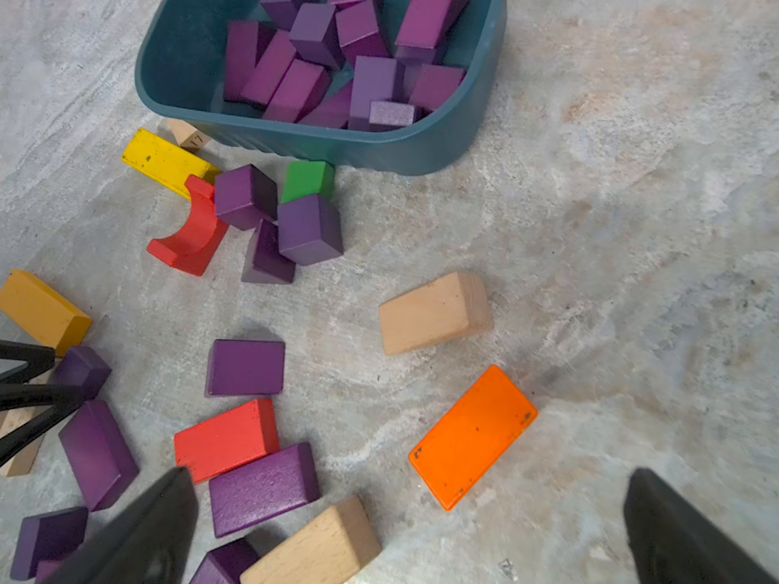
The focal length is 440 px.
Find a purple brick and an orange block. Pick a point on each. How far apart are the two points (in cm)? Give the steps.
Purple brick: at (272, 484), depth ≈ 25.4 cm
Orange block: at (493, 411), depth ≈ 22.0 cm
Difference in the image plane ≈ 13.2 cm
Depth difference = 25.4 − 22.0 = 3.4 cm
Straight-line distance = √(difference in the image plane² + depth difference²) = √(13.2² + 3.4²) = 13.6 cm
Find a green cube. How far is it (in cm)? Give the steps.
Location: (311, 175)
Opposite edges: (285, 182), (333, 182)
Size in pixels = 333 − 285 = 48 px
Real size ≈ 3.4 cm
Depth = focal length × real size ÷ size in pixels = 440 × 3.4 ÷ 48 = 31.2 cm
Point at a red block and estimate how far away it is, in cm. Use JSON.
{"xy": [190, 246], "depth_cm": 31.9}
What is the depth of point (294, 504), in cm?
24.9
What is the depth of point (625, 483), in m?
0.220
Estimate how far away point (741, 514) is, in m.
0.204
